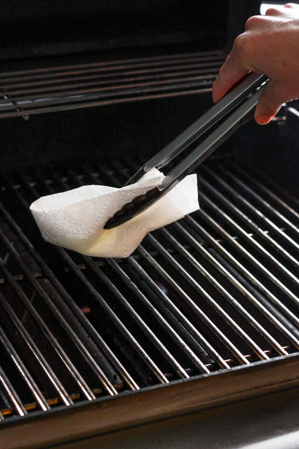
**Question:** So how far away from us is the metal tongs in this picture, in cm? Digits only.
**Answer:** 103.3

**Question:** How much depth separates pixel (156,294) from pixel (251,159), in cm? Digits only.
**Answer:** 35.3

**Question:** Identify whichever of pixel (209,49) and pixel (240,71) lies farther from the camera.
**Answer:** pixel (209,49)

**Question:** what depth is the folded paper towel located at (101,204) at
[cm] Digits only.
**Answer:** 108.5

